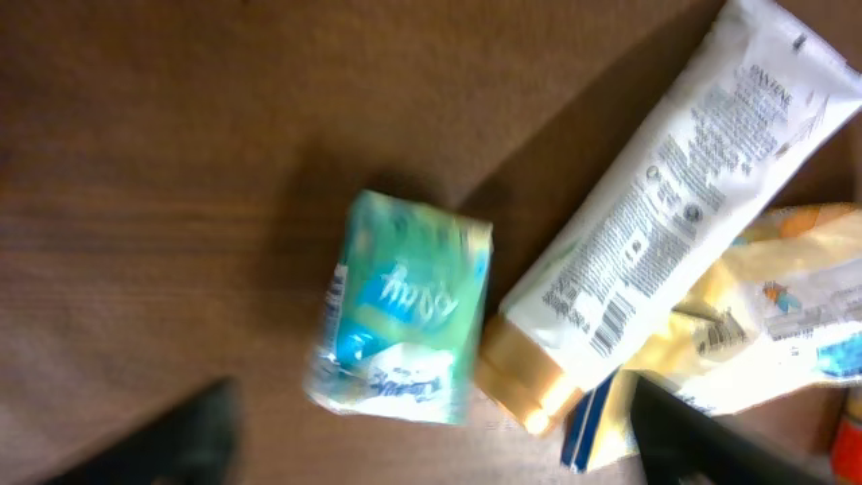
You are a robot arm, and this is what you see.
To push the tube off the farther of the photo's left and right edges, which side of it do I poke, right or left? Right
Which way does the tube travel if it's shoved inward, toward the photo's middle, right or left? Left
